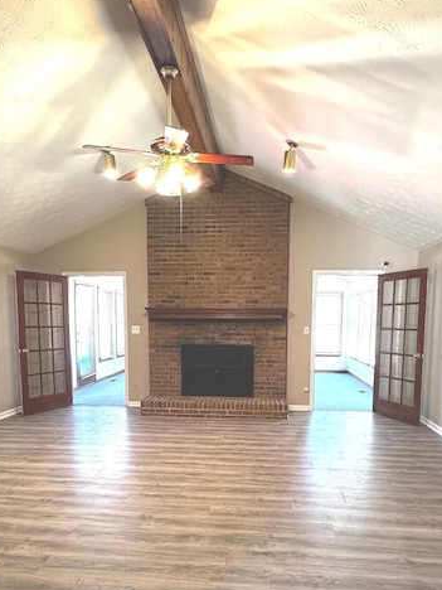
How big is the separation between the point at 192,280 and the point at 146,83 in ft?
9.76

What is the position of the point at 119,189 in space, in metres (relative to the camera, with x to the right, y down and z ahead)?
(-1.32, -1.28, 5.88)

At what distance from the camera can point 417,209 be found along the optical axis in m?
4.66

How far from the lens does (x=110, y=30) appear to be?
3087mm

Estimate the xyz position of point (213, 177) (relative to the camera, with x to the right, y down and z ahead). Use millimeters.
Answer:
(-91, -1418, 5813)

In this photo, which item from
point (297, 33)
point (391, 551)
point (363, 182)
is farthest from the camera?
point (363, 182)

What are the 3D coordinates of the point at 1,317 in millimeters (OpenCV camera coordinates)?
(-2957, 363, 5835)

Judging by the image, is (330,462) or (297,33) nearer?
(297,33)

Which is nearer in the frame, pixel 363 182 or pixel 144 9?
pixel 144 9

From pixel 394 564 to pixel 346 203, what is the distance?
424cm

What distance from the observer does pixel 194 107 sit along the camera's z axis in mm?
4007

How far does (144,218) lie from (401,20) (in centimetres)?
474

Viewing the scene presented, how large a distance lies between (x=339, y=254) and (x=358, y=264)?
302mm

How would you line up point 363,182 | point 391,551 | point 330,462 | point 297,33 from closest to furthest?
point 391,551
point 297,33
point 330,462
point 363,182

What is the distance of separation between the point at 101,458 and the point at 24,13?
3.37 m

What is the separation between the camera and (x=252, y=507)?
2848 mm

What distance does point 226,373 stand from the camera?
6259 millimetres

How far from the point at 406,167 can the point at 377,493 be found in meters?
2.69

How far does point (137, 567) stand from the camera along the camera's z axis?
82.4 inches

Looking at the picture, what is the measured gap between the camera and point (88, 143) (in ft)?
14.6

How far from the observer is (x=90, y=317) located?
8.82m

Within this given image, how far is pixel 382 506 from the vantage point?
2863mm
